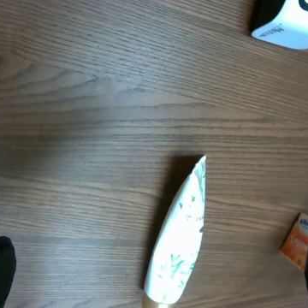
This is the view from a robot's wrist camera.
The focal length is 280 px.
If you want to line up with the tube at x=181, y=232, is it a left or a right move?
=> right
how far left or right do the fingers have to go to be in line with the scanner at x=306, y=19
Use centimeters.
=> 15.7 right
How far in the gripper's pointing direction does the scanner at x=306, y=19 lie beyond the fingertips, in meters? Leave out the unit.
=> 0.247
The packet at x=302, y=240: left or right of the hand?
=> right
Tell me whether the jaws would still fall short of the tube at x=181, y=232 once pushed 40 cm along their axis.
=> nope
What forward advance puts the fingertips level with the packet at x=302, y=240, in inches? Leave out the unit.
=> 10.1
